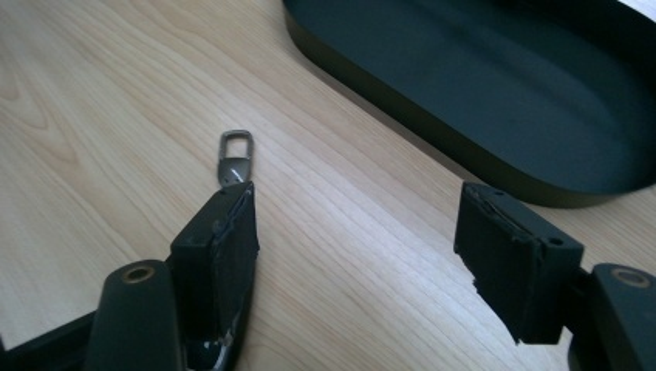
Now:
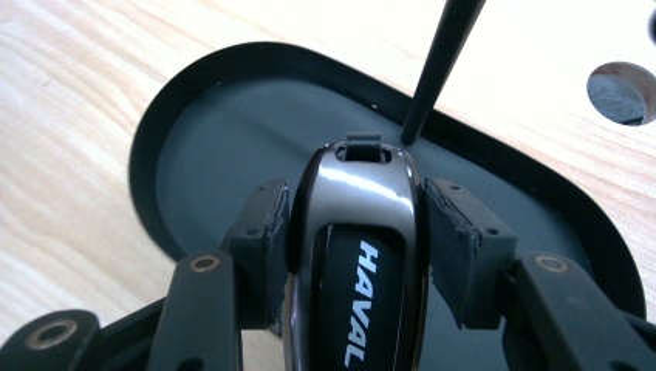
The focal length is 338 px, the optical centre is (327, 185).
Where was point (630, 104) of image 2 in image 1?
out of view
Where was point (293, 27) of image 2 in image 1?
out of view
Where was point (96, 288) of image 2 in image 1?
[227, 71]
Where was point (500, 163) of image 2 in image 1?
[581, 19]
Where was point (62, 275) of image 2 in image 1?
[199, 60]
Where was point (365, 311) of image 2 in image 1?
out of view
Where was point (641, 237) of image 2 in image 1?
out of view
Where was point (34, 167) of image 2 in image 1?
out of view
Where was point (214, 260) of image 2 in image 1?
on the gripper
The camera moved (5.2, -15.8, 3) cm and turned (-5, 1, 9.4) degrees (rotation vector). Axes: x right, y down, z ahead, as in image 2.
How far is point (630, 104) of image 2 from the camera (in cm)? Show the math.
In image 1: out of view, so can't triangulate
Depth: about 22.9 cm
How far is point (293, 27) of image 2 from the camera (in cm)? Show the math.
In image 1: out of view, so can't triangulate
Depth: about 25.8 cm
